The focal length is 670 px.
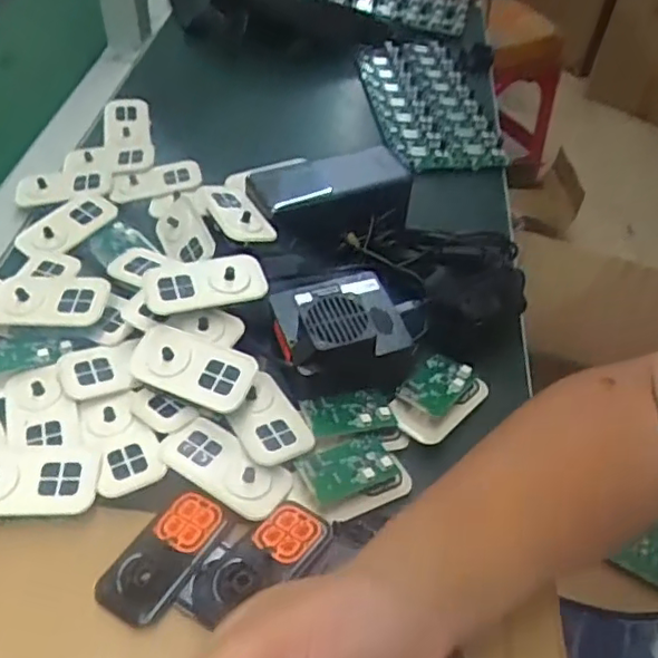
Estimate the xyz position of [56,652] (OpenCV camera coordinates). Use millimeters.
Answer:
(-131, 156, 321)

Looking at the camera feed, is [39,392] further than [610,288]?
No

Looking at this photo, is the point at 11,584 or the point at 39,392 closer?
the point at 11,584

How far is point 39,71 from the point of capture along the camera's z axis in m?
0.874

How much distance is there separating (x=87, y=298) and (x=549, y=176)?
4.683 ft

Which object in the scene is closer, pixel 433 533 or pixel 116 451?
pixel 433 533

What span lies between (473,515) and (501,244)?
0.280m

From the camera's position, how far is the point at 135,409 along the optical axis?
40.5 cm

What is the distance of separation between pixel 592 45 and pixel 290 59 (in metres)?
1.581

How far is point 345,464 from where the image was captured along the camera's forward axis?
0.388m

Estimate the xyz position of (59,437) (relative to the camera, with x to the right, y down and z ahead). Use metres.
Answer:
(-0.155, 0.063, 0.384)

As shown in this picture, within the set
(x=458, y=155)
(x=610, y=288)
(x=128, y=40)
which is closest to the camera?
(x=458, y=155)

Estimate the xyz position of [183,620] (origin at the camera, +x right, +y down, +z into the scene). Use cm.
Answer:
(-7.2, 14.4, 33.1)

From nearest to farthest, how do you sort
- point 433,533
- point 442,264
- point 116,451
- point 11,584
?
1. point 433,533
2. point 11,584
3. point 116,451
4. point 442,264

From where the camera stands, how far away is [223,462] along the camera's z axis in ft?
1.257

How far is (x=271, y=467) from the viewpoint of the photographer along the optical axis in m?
0.380

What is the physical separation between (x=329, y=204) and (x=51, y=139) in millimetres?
630

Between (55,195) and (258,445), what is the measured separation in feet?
0.996

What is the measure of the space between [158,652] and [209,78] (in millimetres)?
682

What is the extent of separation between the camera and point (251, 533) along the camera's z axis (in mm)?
359

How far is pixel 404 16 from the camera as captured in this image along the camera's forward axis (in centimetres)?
81.7

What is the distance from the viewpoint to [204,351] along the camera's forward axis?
1.343 feet

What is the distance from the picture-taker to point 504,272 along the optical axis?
51.1 cm
